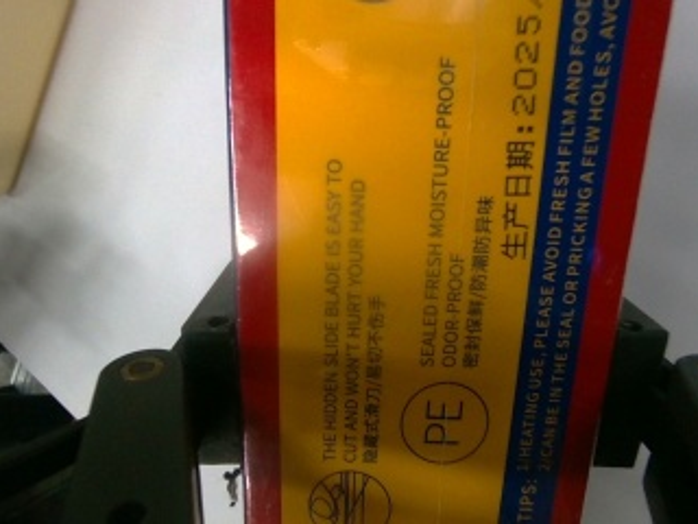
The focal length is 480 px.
Looking at this photo, what's the depth of the box at x=437, y=239?
6.5cm
Say how far the point at x=29, y=38 is from the box at x=437, y=239.
35.3cm
Please tell me the depth of the point at x=3, y=114 as seen from the camera.
31.2cm
Find the depth of the point at x=607, y=415.
7.5cm
does the point at x=424, y=287 sit closer to the lens than the point at x=668, y=84 does
Yes or no?
Yes
quick q: the point at x=29, y=38 under 20cm from the cam? Yes or no?
No
Depth estimate for the point at x=428, y=173, please.
6.3cm
In three-dimensional space, how far apart are the point at x=424, y=287 and the point at x=428, y=173?
1.6cm
